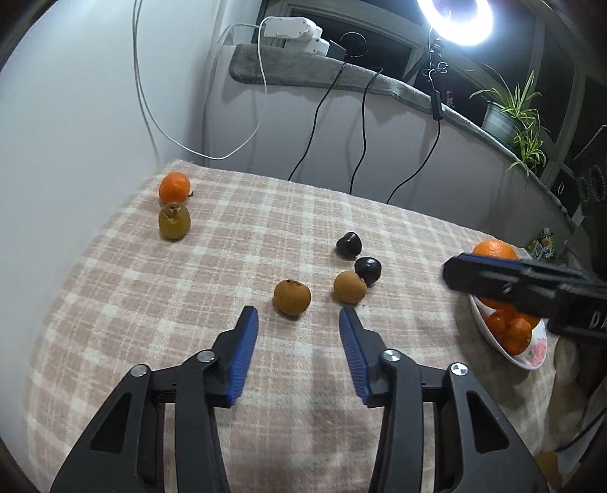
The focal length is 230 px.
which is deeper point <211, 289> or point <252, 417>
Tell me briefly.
Ranking point <211, 289> and point <252, 417> by depth, the farther comes out as point <211, 289>.
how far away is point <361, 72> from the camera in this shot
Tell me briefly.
The depth of point <361, 72> is 33.3 centimetres.
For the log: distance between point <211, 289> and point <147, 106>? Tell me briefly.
The direct distance between point <211, 289> and point <147, 106> works out to 24.3 centimetres.
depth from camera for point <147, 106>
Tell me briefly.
Point <147, 106> lies at roughly 20.0 centimetres from the camera.
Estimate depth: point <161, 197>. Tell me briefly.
The distance from the camera to point <161, 197> is 21.7 centimetres.
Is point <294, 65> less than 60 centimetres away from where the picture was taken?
yes
